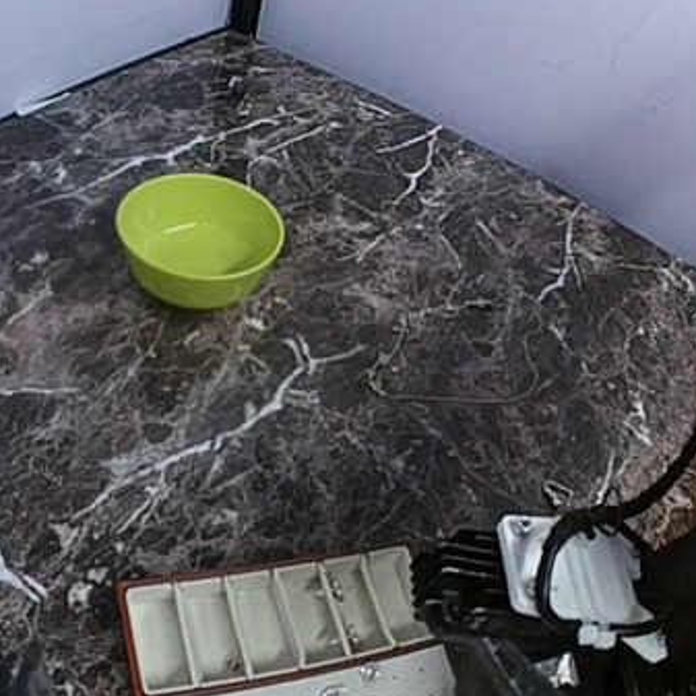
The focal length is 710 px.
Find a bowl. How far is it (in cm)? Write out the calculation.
Position in the image: (203, 236)
Edge pixels: (122, 241), (281, 241)
Apparent size = 281 - 122 = 159 px
Actual size ≈ 10.9 cm
Depth = focal length · actual size / apparent size = 710 · 10.9 / 159 = 48.7 cm
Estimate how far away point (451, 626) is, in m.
0.20
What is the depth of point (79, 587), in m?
0.34
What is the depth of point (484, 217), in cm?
62.7
